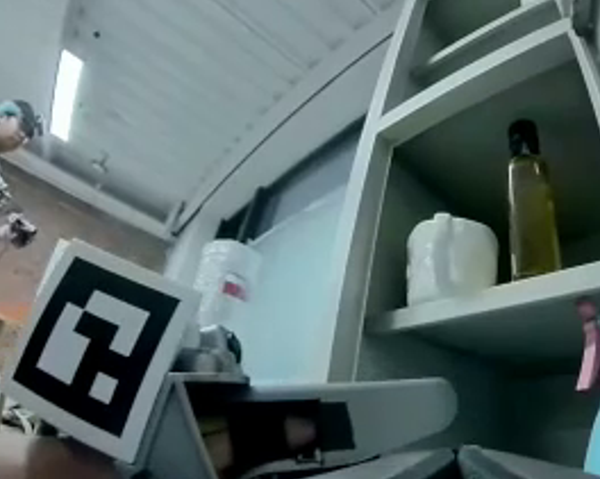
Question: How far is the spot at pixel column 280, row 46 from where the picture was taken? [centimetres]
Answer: 245.2 cm

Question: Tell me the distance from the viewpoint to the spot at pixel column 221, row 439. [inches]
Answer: 4.7 in

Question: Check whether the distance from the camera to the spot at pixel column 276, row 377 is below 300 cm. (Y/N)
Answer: Y

